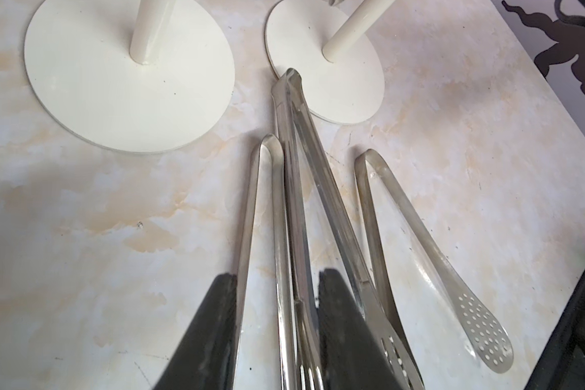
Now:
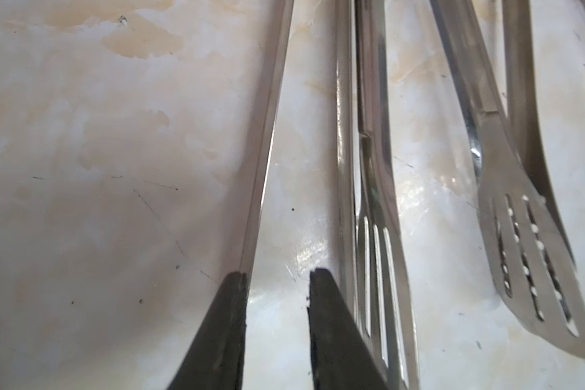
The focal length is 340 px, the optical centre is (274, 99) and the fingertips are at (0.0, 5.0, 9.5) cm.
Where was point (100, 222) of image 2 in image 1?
out of view
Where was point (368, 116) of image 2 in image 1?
[299, 288]
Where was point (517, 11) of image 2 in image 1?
[370, 217]
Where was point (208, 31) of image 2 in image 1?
[196, 231]
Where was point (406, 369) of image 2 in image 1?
out of view
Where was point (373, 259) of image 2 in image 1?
out of view
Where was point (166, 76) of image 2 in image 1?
[166, 265]
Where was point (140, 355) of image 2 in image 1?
out of view
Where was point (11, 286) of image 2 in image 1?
out of view
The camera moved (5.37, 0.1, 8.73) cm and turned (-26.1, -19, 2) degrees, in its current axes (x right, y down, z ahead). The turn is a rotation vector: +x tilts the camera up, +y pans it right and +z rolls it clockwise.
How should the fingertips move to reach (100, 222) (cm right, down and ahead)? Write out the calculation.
In image 1: out of view, so can't triangulate
Depth ≈ 13.0 cm
Right of the camera ≈ -6.7 cm
Down from the camera ≈ 4.4 cm
From the fingertips = (right, down, depth) - fingertips = (-6.7, 4.4, 13.0) - (0.0, 5.0, 9.5) = (-6.7, -0.6, 3.5) cm
Between the fingers? no
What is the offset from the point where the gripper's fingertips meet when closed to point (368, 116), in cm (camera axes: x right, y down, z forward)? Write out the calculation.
In image 1: (299, 288)
Lens distortion: small
With the camera's turn undone = (299, 288) rotated by (26.1, 19, -2) degrees = (414, 120)
Parallax in x = 414 - 368 = 46 px
Pixels from centre = 414 - 274 = 140 px
Depth = (focal length × move right - pixels from centre × move ahead) / parallax = (340 × 5.37 - 140 × 8.73) / 46 = (1825.8 - 1222.2) / 46 = 603.6 / 46 = 13.1 cm
Right of the camera = (x - centre x) × depth / focal length = (368 - 274) × 13.1 / 340 = 3.6 cm
Down from the camera = (y - centre y) × depth / focal length = (116 - 99) × 13.1 / 340 = 0.7 cm
From the fingertips = (right, down, depth) - fingertips = (3.6, 0.7, 13.1) - (0.0, 5.0, 9.5) = (3.6, -4.3, 3.6) cm
Between the fingers? no
